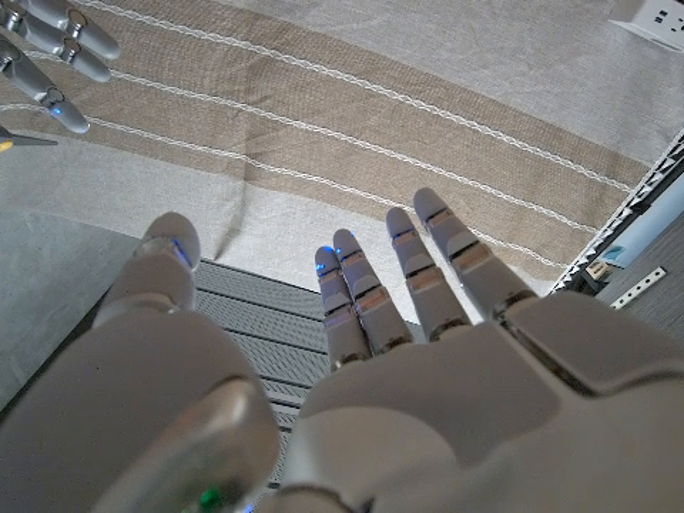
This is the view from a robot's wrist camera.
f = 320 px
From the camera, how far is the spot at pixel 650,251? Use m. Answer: 1.442
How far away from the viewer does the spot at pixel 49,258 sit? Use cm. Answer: 123.1
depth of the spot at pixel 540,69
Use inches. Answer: 24.0
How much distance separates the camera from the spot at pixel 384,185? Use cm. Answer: 77.3
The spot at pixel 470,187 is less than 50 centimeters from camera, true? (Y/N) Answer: N
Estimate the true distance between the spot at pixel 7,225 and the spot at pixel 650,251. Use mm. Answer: 2536
